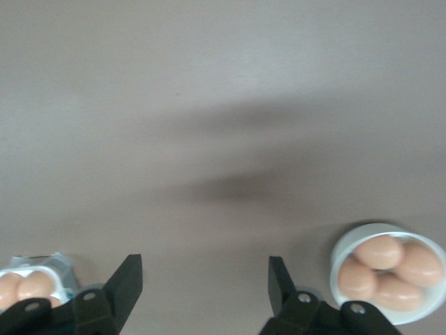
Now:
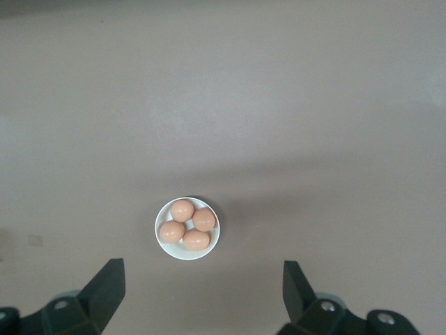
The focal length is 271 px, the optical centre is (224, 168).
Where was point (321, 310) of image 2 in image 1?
on the gripper
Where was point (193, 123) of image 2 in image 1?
[399, 97]
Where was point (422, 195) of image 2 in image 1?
out of view
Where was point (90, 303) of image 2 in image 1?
on the gripper
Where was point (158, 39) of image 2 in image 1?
out of view
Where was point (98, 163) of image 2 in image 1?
[227, 168]
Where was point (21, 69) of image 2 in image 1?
[99, 16]
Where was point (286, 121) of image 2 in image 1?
out of view
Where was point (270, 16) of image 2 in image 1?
out of view
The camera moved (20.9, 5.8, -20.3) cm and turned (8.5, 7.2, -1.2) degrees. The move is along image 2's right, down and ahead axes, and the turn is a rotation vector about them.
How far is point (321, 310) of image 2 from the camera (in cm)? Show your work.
Same point in image 1: it moves with the camera, so can't triangulate
Depth by eye ≈ 10.1 cm
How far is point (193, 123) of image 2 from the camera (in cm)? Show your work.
Same point in image 1: (399, 97)
Lens distortion: small
Without the rotation = (399, 97) rotated by (-8.5, -7.2, 1.2) degrees = (351, 145)
Shift in x = 351 - 193 = 158 px
Pixels from centre = 351 - 224 = 127 px
Depth = (focal length * move right - pixels from centre * move ahead) / shift = (271 * 20.9 - 127 * (-20.3)) / 158 = (5663.9 - (-2578.1)) / 158 = 8242 / 158 = 52.2 cm
